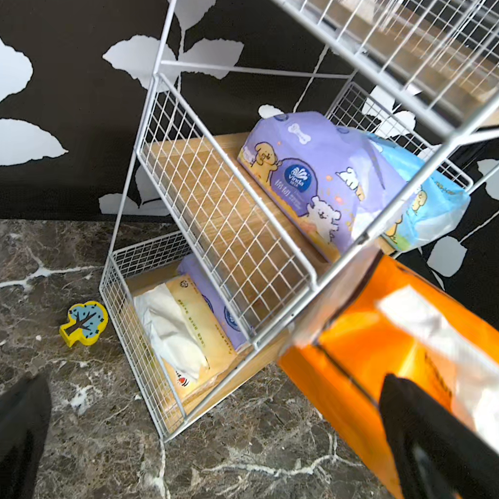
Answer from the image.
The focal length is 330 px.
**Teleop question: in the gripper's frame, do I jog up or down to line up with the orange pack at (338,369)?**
down

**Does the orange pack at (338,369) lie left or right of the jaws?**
right

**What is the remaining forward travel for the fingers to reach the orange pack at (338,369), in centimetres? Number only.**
7.6

